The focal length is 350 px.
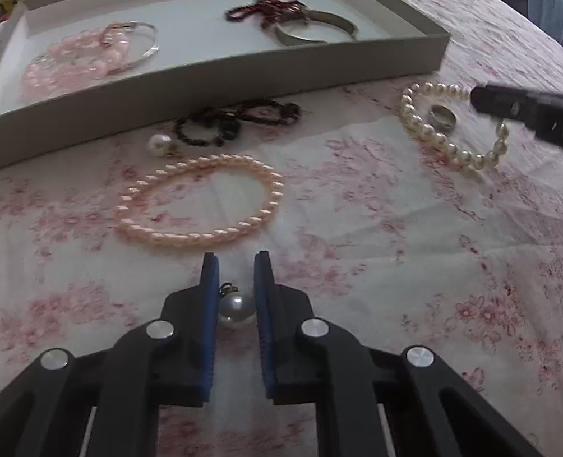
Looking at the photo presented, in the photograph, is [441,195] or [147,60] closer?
[441,195]

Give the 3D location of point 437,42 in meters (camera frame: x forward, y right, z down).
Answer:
(0.201, 0.116, -0.125)

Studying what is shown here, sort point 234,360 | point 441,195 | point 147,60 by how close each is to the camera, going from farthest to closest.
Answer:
point 147,60 → point 441,195 → point 234,360

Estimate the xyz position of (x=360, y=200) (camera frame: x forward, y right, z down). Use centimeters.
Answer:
(15.8, 3.7, -1.2)

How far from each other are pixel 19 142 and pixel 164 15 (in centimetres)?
17.8

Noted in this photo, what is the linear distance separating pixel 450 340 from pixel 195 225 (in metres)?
0.118

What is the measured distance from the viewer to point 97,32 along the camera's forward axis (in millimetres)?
194

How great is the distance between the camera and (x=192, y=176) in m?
0.155

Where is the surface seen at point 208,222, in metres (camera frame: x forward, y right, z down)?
(0.143, -0.031, -0.002)

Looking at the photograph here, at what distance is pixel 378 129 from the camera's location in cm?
18.6

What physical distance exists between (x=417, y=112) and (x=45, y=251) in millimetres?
220

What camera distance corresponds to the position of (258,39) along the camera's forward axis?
0.735ft

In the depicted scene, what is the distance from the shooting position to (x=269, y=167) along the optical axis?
157mm

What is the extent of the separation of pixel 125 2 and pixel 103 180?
0.220 metres

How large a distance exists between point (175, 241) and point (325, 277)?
0.061 metres

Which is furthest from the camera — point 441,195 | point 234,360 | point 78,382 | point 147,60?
point 147,60

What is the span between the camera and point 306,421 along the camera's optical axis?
0.348ft

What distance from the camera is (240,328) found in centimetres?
12.1

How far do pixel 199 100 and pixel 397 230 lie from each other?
118 millimetres

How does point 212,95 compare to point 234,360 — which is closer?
point 234,360

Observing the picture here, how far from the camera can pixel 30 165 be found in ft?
0.479

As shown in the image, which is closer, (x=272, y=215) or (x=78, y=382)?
(x=78, y=382)

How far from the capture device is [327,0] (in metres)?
0.283
